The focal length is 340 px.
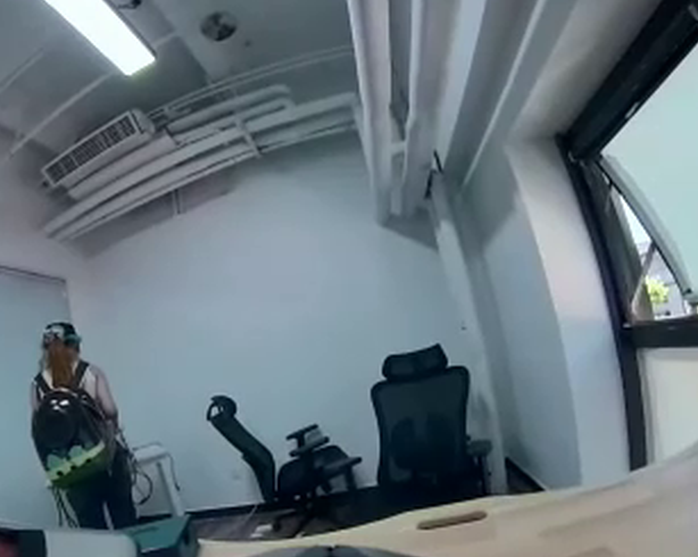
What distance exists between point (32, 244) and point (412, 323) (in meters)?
3.094

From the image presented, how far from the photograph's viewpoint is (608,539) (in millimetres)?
280

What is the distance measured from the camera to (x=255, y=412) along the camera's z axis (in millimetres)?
2283

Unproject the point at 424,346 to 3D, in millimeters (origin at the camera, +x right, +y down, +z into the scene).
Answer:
(514, 449, 2280)

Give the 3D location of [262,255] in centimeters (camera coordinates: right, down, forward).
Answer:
(-63.9, -18.2, 256.7)

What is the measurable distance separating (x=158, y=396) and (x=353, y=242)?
1946 mm

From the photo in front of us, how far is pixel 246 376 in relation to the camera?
2355mm

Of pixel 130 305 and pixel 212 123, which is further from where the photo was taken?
pixel 130 305

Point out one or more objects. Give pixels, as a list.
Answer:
- person (60, 364)

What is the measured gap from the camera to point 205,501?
84.70 inches

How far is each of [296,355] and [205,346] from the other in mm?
728

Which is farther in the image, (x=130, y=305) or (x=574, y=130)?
(x=130, y=305)

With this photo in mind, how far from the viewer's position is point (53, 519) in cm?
150.9

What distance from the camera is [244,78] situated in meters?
2.298

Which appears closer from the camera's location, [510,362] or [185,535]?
[185,535]

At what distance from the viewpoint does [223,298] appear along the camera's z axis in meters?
2.519

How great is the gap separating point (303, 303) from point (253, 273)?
0.453 m

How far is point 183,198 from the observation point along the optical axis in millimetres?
2791
